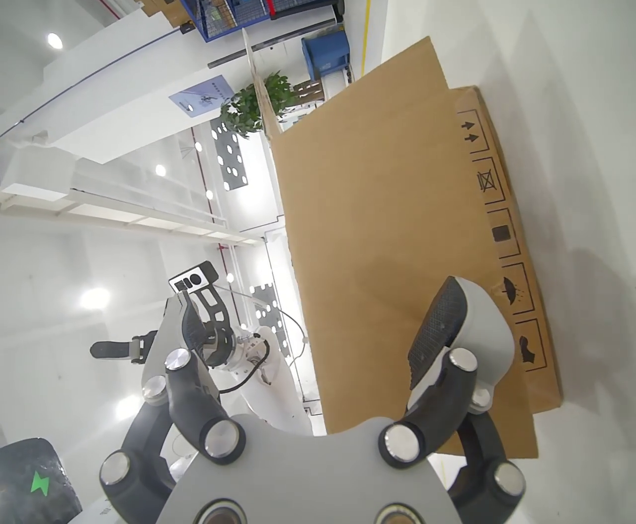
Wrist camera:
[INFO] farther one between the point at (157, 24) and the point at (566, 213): the point at (157, 24)
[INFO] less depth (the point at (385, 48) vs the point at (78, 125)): the point at (385, 48)
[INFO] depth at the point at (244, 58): 2.75 meters
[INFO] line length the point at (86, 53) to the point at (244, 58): 2.38 meters
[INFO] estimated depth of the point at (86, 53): 2.98 meters
